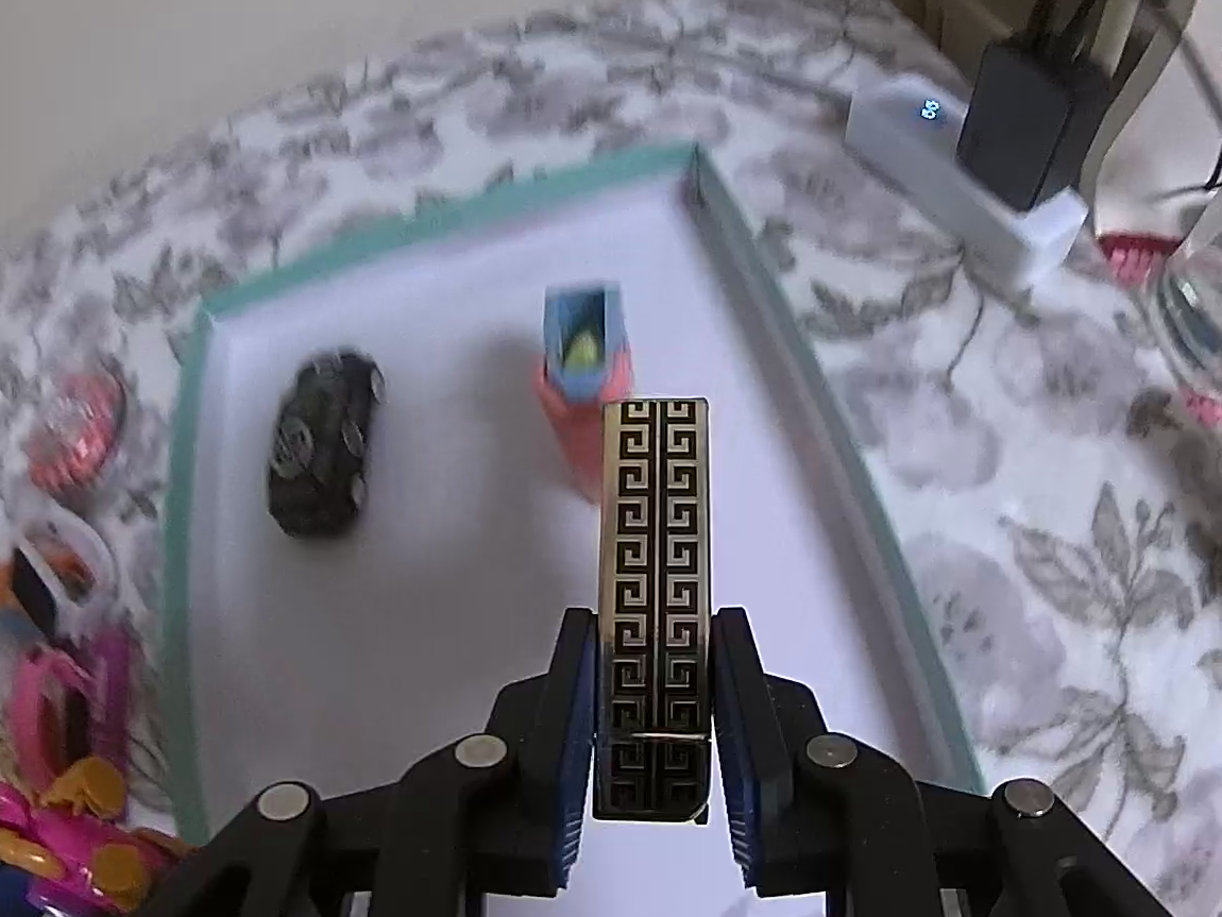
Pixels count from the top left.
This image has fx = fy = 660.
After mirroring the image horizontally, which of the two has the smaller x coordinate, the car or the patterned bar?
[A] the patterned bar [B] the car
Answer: [A]
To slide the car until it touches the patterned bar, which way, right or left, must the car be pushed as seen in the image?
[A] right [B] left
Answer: [A]
